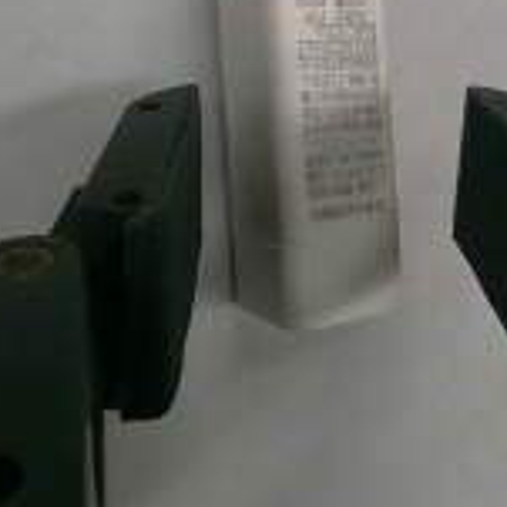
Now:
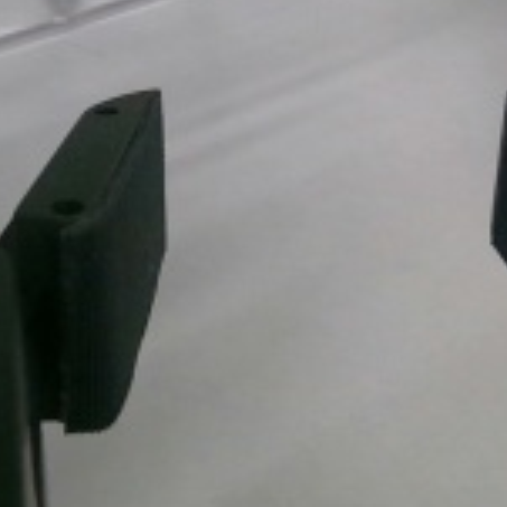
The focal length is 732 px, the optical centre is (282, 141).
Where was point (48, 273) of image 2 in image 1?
on the gripper
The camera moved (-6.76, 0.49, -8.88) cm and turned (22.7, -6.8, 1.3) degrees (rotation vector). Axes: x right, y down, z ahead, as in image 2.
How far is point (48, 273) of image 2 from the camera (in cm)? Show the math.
Match in image 1: it moves with the camera, so can't triangulate
Depth ≈ 6.3 cm
